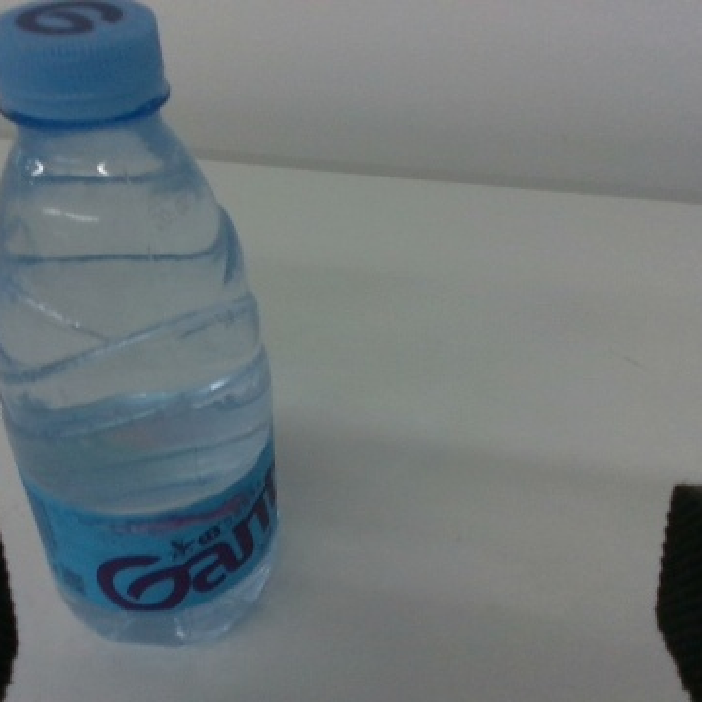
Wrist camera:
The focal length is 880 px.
The horizontal and vertical correction to target the blue cap is 4.6 centimetres left and 6.8 centimetres up.
The end effector reaches the bottle with its fingertips after moving 4.3 centimetres left, 1.7 centimetres up and 7.2 centimetres forward.
The blue cap lies at roughly 15.5 centimetres from the camera.
